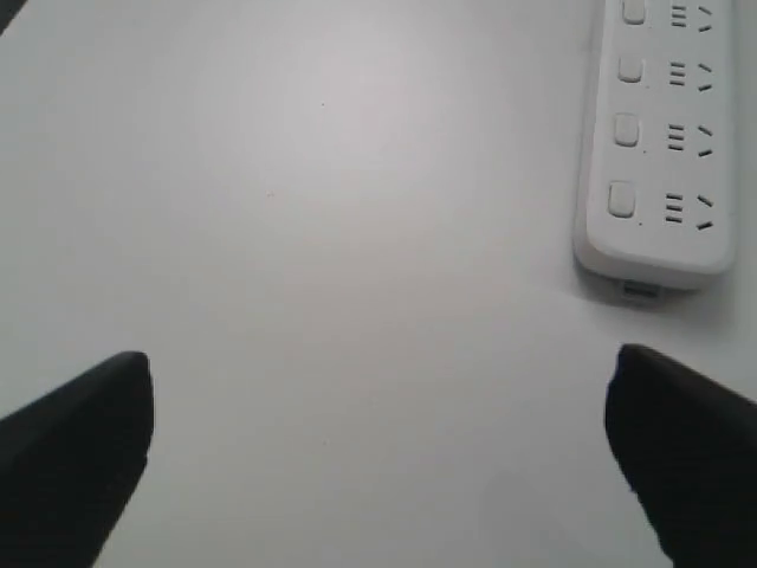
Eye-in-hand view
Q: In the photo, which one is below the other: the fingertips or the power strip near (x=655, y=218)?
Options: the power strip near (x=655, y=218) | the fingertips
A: the fingertips
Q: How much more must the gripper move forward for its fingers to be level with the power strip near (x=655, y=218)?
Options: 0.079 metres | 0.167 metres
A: 0.167 metres
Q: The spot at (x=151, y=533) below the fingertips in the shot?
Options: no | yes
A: yes
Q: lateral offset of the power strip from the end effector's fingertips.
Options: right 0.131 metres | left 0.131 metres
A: right 0.131 metres
